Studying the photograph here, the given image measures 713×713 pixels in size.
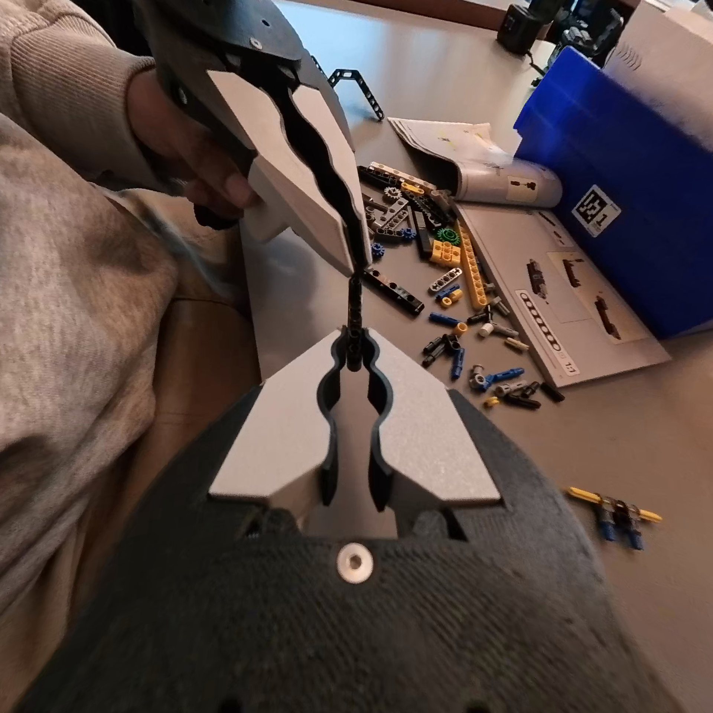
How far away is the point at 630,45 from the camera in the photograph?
243 millimetres

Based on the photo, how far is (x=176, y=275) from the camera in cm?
19.4

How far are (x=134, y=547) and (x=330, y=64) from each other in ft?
1.841

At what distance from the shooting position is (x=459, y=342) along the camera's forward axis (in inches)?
8.57

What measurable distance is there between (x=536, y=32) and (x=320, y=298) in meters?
0.777

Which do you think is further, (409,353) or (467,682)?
(409,353)

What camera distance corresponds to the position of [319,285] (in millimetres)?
218

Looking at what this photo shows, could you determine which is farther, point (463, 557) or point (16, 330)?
point (16, 330)

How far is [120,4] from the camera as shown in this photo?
663 mm

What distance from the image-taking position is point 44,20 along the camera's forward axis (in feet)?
0.608

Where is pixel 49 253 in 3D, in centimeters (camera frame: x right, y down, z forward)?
(-13.1, -4.4, 12.8)

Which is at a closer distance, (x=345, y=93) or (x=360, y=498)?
(x=360, y=498)

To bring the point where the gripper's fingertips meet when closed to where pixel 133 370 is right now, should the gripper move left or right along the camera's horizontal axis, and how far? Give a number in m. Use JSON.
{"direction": "left", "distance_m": 0.116}

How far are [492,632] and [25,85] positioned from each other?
0.323 m

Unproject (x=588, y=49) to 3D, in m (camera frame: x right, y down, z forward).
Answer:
(0.416, -0.550, 0.536)

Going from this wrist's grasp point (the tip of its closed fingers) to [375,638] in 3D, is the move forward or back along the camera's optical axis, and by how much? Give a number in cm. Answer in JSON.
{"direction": "back", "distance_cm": 11.1}

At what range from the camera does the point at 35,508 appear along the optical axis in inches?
4.80

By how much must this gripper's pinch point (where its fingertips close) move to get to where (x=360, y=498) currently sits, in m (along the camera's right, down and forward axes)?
(0.002, 0.088, 0.002)

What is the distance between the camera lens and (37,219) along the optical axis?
0.431ft

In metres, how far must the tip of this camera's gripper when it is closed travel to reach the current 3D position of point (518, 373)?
0.128

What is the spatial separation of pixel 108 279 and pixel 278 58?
0.467 feet

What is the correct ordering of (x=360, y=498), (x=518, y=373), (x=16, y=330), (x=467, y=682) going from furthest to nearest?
(x=518, y=373), (x=360, y=498), (x=16, y=330), (x=467, y=682)

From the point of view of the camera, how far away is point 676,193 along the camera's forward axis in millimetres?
229

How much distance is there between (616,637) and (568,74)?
1.388 feet

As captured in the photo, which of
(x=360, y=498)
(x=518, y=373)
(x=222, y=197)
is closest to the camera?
(x=360, y=498)

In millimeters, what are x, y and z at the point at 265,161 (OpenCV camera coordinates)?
(-39, -84, 129)

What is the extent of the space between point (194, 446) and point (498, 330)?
214 millimetres
